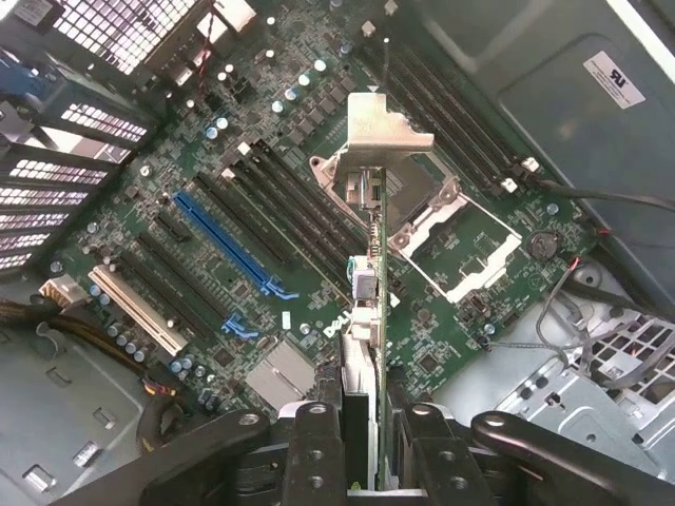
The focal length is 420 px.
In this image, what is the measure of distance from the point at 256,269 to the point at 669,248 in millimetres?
272

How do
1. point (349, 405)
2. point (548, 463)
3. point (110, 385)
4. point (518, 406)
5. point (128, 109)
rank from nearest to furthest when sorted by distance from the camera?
point (548, 463), point (349, 405), point (128, 109), point (110, 385), point (518, 406)

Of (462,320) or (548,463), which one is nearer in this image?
(548,463)

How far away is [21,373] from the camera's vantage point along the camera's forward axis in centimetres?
24.2

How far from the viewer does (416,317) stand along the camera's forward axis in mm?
317

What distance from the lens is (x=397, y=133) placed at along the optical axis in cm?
11.9

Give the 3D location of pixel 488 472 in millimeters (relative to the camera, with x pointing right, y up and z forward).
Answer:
(36, -50, 96)

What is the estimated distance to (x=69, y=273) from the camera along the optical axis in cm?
31.1

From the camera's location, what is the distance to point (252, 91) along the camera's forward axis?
0.969 ft

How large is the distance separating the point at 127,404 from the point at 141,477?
24.5 centimetres

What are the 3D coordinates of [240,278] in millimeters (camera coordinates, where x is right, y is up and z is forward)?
(-72, -15, 312)

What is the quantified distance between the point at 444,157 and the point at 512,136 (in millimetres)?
51

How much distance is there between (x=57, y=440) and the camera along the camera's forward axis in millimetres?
228

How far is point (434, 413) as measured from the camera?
0.360 feet

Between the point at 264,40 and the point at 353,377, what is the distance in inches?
9.90

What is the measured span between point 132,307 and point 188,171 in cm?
10.7

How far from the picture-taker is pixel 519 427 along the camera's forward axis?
0.100 m

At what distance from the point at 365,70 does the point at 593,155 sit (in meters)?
0.159

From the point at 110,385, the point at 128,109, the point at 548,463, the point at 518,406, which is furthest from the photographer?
the point at 518,406

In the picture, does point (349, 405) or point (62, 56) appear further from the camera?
point (62, 56)

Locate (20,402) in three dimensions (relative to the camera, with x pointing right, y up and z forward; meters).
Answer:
(-0.175, -0.080, 0.228)

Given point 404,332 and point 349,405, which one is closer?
point 349,405

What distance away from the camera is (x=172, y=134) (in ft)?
0.982
